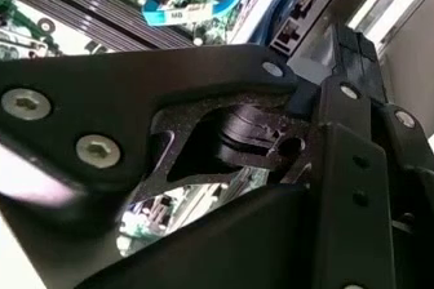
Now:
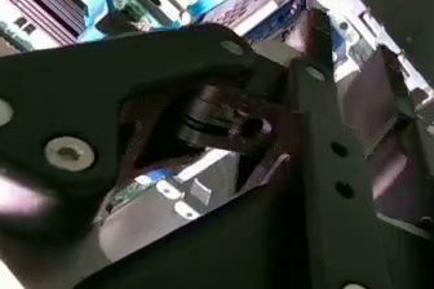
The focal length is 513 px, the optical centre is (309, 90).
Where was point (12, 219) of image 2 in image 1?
on the gripper
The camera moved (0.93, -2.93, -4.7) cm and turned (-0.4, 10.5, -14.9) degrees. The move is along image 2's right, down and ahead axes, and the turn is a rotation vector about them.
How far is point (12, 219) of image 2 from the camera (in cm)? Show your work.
Match in image 1: it moves with the camera, so can't triangulate
Depth by eye ≈ 6.6 cm
